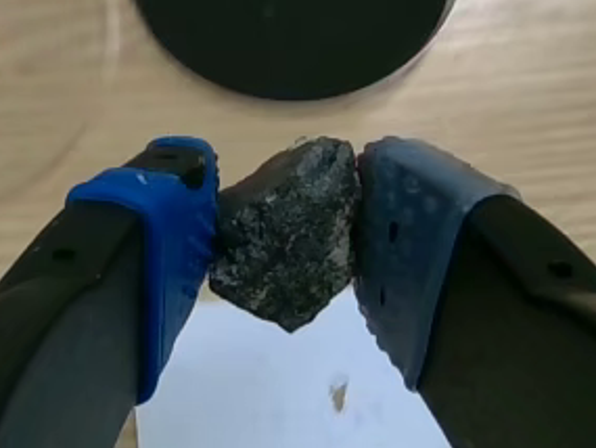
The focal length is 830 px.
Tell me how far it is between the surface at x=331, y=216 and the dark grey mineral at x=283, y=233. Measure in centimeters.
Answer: I'd say 0.9 centimeters.
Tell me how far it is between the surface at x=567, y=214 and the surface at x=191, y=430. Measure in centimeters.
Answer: I'd say 10.6 centimeters.
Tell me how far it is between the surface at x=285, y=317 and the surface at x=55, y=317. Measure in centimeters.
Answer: I'd say 6.2 centimeters.
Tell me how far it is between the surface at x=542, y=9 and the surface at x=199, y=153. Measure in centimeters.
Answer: I'd say 11.7 centimeters.
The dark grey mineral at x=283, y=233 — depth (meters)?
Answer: Estimated at 0.138 meters.
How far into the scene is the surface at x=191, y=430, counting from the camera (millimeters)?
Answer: Roughly 202 millimeters from the viewpoint.
